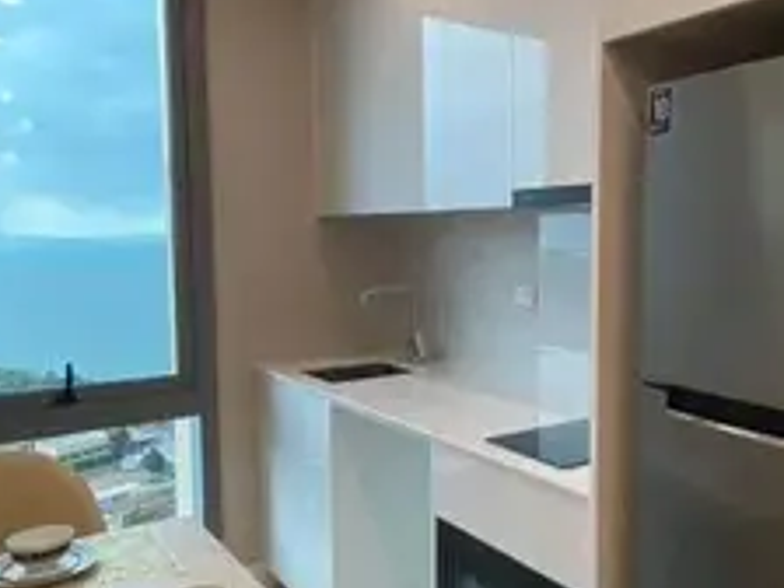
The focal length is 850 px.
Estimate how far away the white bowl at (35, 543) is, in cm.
162.3
